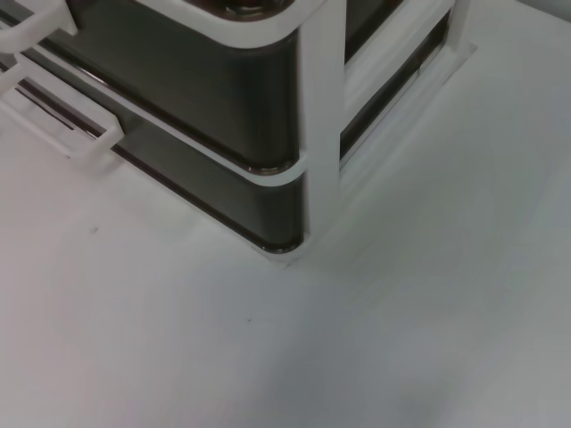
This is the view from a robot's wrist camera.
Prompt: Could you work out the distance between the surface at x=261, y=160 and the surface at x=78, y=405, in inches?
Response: 7.2 in

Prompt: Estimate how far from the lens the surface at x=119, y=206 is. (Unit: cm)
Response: 37.8 cm

